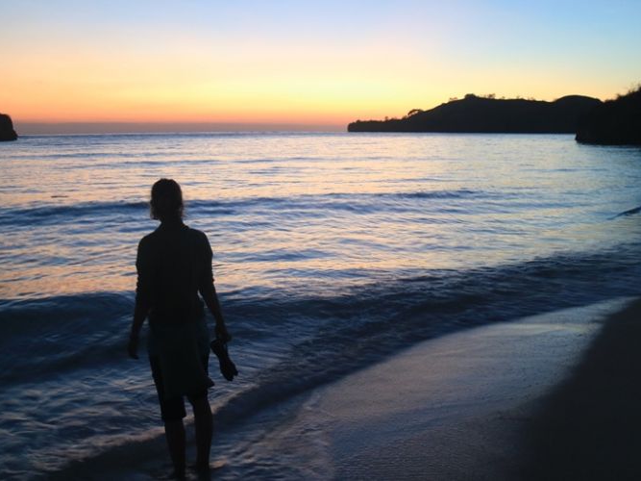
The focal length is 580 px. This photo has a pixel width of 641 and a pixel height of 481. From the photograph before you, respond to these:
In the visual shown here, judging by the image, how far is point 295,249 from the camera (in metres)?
13.5

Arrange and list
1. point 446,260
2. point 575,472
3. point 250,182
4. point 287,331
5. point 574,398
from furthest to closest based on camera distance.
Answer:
point 250,182, point 446,260, point 287,331, point 574,398, point 575,472

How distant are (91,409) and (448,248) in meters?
9.75

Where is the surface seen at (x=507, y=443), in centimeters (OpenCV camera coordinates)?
(134, 145, 410)

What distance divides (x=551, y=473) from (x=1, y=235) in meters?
15.2

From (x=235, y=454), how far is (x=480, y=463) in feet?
5.70

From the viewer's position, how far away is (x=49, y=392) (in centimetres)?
562

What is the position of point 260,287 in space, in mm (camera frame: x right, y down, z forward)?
(-1002, 784, 9705)

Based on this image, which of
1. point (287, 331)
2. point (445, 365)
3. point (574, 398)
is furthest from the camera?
point (287, 331)

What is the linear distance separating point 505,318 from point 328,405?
370cm

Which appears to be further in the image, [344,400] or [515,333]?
[515,333]

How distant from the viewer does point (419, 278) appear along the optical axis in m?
10.2

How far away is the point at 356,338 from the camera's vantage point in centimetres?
718

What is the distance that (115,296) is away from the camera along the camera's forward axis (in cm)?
905

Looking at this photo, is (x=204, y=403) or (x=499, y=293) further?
(x=499, y=293)

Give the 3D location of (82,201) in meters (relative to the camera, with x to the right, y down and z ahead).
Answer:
(-9.39, -1.53, 22.79)

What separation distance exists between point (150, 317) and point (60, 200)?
2116cm

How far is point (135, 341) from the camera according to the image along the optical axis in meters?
3.84

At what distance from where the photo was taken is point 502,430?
14.2 ft

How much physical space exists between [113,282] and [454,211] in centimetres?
1418

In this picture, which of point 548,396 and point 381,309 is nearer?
point 548,396

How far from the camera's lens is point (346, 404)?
507 cm

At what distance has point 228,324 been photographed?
7789 millimetres
